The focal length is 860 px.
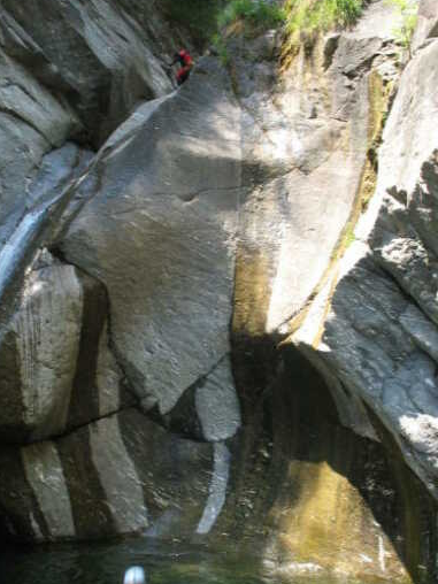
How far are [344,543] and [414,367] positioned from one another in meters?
2.22

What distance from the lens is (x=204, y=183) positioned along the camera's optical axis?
12.0 metres

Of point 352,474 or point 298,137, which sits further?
point 298,137

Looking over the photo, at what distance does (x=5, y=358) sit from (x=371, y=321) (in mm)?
4426

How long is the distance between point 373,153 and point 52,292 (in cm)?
463

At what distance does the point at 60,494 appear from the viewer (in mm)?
10675

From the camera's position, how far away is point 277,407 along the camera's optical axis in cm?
1083

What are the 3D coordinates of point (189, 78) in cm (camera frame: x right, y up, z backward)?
(-47, 333, -1357)

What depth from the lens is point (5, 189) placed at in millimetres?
14377

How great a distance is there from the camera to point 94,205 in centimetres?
1169

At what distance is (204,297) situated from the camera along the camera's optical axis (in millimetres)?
11406

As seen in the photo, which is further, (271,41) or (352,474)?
(271,41)

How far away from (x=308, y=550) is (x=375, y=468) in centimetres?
122

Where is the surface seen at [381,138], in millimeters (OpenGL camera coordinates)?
(2152, 2035, -11565)

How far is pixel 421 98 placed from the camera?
9.37 meters

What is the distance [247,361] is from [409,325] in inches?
106

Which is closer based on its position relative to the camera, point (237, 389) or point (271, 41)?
point (237, 389)

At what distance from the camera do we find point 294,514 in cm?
1014

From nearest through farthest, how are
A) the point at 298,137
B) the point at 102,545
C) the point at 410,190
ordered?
the point at 410,190, the point at 102,545, the point at 298,137

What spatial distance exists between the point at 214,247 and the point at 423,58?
3.62 m

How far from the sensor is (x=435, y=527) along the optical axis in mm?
9131

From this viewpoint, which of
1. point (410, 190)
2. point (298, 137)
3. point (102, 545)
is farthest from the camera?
point (298, 137)

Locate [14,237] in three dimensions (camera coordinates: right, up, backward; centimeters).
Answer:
(-306, 82, -1279)
